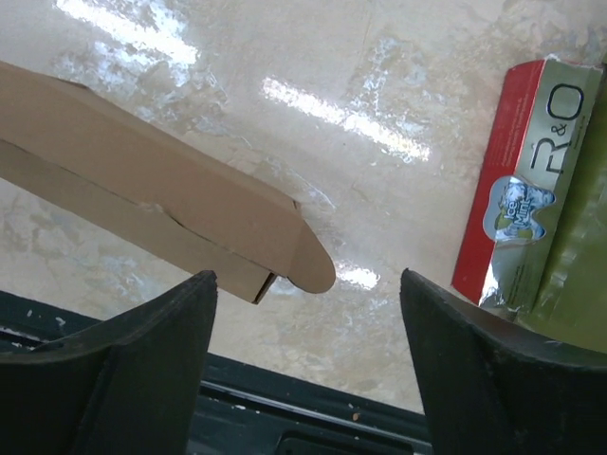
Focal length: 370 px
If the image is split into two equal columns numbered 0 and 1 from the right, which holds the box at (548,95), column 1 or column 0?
column 0
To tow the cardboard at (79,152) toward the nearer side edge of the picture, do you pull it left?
yes
